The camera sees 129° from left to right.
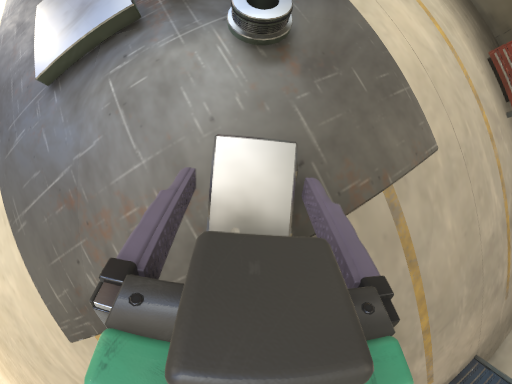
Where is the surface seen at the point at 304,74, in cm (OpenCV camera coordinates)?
(5.2, -12.6, 21.7)

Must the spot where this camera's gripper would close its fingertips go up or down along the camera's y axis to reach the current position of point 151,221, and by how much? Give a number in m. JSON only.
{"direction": "down", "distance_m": 0.021}

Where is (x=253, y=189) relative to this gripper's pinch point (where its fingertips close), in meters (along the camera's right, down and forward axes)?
(0.003, 0.005, -0.012)

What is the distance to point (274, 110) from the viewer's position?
216 mm

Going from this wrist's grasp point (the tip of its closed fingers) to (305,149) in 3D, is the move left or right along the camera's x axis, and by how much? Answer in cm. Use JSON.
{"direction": "right", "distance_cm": 5.3}

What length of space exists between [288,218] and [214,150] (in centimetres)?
7.0

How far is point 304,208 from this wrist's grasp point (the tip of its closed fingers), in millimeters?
77

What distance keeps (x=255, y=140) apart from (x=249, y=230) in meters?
0.06

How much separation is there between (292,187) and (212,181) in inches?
2.20

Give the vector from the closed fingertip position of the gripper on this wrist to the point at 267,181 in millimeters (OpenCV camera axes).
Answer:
(12, 0, -12)

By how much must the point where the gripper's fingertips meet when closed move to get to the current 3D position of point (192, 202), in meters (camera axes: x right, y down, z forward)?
(-0.057, 0.017, 0.044)

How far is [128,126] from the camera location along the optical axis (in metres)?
0.21

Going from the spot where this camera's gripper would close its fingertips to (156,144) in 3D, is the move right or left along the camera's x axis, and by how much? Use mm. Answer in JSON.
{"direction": "left", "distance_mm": 95}

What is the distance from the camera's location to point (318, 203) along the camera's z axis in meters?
0.13

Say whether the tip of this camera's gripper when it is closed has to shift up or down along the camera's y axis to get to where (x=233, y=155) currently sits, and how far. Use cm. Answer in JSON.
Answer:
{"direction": "up", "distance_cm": 1.8}

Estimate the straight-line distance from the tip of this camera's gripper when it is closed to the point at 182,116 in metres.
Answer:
0.10

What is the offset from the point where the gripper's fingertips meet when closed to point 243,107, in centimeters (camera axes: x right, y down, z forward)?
(-0.8, -7.7, 4.5)

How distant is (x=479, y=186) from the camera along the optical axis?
3.726 feet

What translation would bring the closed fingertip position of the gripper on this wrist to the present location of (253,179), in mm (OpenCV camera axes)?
(3, -2, -12)

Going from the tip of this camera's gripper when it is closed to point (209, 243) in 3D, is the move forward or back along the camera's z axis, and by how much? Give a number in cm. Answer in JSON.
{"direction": "back", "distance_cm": 12.3}
